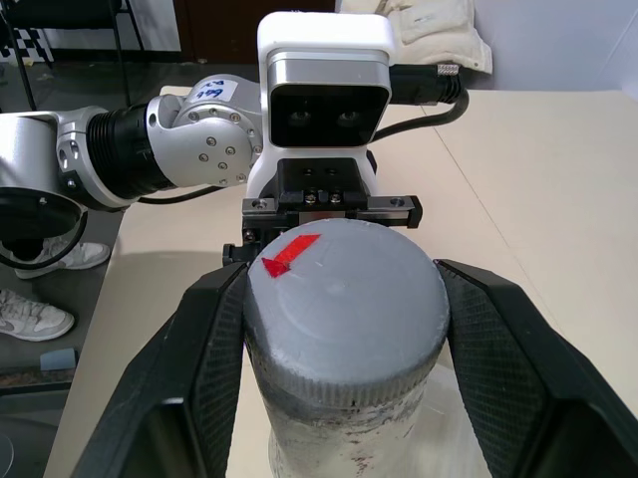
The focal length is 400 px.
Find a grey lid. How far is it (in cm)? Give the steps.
Pixel: (349, 328)
Opposite edges: (245, 313), (448, 313)
Size in the image = 448 - 245 = 203 px
True size ~ 4.4 cm
Depth = focal length * true size / size in the image = 400 * 4.4 / 203 = 8.7 cm
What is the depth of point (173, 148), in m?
0.235
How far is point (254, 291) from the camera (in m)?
0.091
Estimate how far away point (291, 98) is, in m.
0.134
